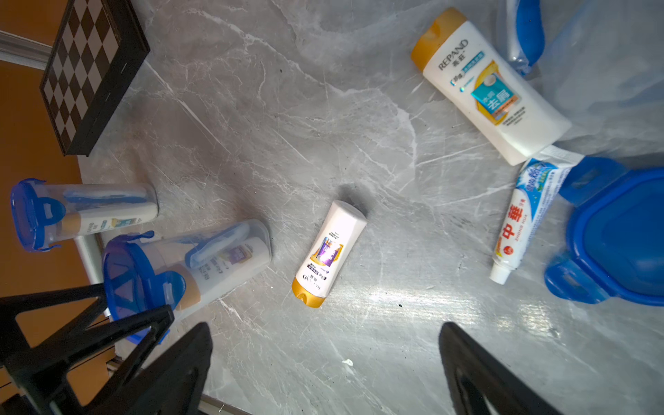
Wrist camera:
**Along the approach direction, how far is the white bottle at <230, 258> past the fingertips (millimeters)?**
136mm.

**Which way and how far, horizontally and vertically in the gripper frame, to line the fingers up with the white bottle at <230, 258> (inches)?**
4.1in left; 3.0in down.

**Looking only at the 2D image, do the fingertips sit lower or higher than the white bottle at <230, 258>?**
Lower.

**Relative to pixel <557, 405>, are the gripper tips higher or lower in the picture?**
Higher.

